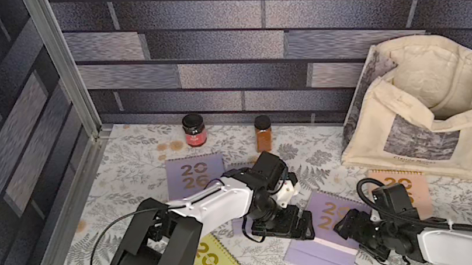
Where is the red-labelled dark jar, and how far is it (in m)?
(194, 130), 1.130 m
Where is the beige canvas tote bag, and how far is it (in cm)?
(435, 104), 112.2 cm
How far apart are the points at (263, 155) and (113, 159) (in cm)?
52.9
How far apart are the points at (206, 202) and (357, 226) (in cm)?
37.7
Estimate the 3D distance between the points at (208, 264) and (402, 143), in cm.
54.3
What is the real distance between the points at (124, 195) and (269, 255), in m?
0.41
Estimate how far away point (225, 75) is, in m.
1.15
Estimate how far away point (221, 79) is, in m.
1.16
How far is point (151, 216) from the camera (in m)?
0.56
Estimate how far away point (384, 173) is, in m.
1.12
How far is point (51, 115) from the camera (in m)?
1.05
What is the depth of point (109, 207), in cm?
105.4
